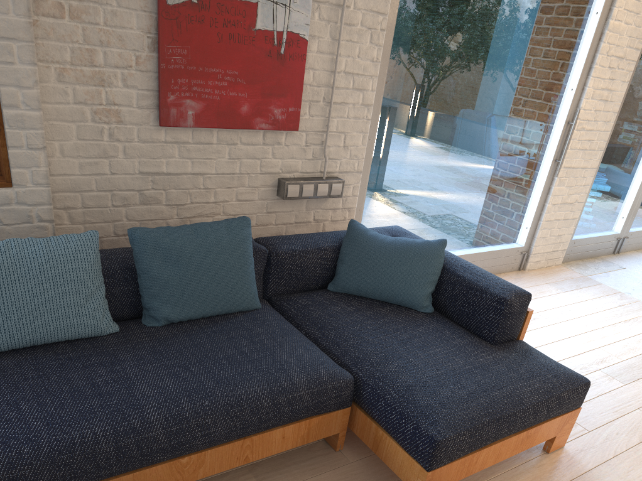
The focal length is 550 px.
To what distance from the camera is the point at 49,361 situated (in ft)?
6.32

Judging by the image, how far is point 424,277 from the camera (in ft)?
9.09

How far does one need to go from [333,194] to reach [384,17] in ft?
3.09

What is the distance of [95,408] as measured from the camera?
1.71 metres

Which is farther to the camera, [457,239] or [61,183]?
[457,239]

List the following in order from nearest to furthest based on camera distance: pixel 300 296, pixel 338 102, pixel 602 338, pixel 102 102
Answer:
pixel 102 102 → pixel 300 296 → pixel 338 102 → pixel 602 338

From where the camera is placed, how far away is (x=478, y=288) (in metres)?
2.66

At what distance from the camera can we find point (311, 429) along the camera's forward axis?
2.13 m

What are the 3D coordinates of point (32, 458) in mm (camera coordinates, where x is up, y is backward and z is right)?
(-632, -1517, -845)

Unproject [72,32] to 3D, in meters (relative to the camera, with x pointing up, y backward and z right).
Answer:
(0.81, -2.36, -0.98)

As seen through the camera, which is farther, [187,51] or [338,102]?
[338,102]

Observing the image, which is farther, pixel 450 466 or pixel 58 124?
pixel 58 124

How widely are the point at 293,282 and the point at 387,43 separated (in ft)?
4.74

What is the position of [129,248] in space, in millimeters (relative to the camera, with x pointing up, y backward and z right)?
(-37, -2421, -836)

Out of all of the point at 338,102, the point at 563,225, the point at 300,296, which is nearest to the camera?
the point at 300,296

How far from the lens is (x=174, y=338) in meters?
2.19

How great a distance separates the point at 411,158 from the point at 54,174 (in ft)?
7.17

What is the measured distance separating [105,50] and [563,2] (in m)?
3.08

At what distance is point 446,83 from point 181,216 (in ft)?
6.31

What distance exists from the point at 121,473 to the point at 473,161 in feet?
10.7

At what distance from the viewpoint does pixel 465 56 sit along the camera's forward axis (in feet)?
12.2

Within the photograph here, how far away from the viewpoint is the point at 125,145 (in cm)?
260

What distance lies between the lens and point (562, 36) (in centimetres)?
416
